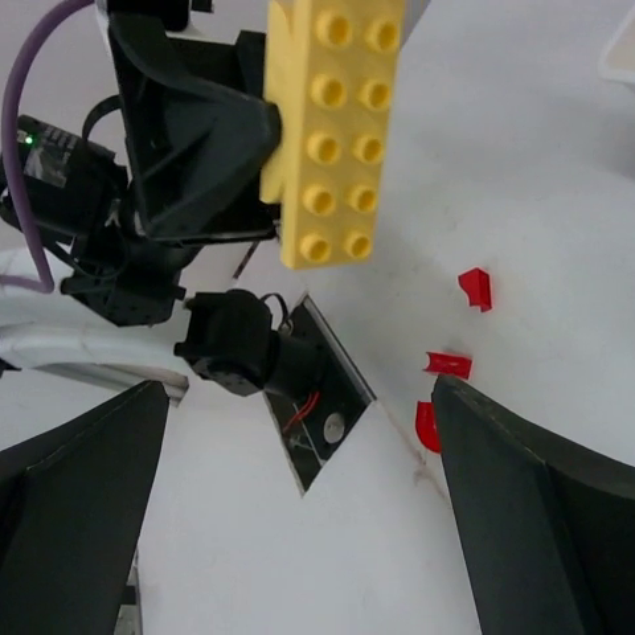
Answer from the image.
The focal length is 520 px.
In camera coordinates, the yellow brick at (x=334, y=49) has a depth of 14.5 centimetres.
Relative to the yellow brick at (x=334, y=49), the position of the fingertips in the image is lower.
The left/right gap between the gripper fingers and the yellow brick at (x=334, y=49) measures 1.0 centimetres to the right.
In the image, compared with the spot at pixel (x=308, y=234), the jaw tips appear lower.
